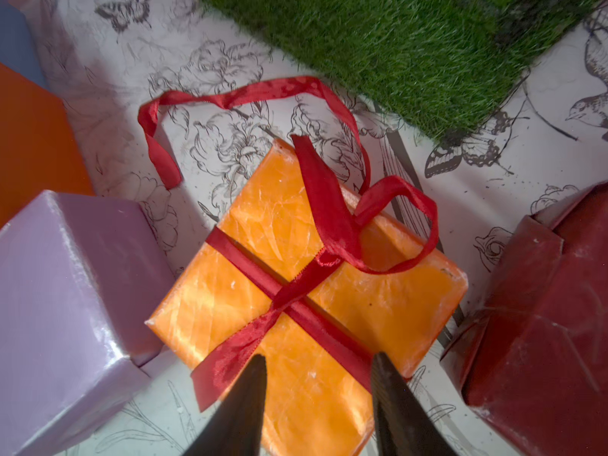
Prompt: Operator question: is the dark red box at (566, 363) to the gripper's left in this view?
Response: no

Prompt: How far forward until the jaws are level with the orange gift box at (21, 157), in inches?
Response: roughly 6.0 inches

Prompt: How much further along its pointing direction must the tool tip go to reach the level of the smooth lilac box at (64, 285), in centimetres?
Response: roughly 6.8 centimetres

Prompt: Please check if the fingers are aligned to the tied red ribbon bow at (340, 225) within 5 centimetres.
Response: yes

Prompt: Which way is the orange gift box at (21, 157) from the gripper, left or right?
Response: left

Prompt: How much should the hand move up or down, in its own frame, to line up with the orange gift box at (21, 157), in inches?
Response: up 1.5 inches

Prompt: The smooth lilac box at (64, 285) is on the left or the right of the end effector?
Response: left

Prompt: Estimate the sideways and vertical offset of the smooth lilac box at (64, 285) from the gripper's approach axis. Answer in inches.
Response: left 6.5 inches; down 0.8 inches

